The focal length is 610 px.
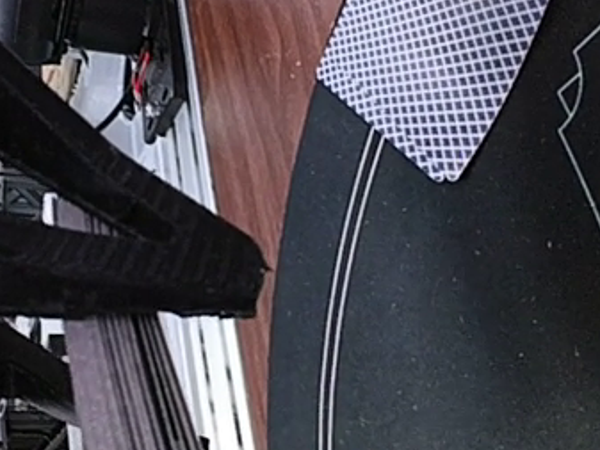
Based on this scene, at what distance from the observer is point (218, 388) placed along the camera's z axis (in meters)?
0.32

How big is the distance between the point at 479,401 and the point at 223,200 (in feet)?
0.65

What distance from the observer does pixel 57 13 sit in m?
0.38

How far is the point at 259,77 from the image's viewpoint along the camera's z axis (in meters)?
0.29

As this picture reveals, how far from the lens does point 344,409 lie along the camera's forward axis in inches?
8.42

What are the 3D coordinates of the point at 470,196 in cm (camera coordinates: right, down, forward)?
(4.8, -0.8, 16.7)

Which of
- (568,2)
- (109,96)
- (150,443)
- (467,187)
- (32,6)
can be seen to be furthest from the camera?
(109,96)

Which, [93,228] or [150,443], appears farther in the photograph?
[93,228]

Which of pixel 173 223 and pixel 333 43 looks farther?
pixel 333 43

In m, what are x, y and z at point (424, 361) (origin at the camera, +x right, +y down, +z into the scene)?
(0.038, 0.042, 0.179)

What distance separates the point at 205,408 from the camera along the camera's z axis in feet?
1.08

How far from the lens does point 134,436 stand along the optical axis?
3.12 inches

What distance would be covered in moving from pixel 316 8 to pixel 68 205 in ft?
0.57

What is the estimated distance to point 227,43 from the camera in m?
0.33

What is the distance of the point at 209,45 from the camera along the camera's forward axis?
1.154 feet

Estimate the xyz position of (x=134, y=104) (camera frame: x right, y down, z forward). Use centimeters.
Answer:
(-13.5, -9.8, 47.4)

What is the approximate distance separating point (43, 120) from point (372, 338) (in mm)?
136

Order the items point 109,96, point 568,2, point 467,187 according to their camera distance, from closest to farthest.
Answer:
point 568,2, point 467,187, point 109,96

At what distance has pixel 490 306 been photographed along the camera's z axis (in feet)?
0.52

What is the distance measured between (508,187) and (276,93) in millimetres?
146

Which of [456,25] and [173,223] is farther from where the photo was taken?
[456,25]

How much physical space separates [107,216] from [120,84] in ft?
1.50

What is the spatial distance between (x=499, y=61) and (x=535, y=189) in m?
0.04
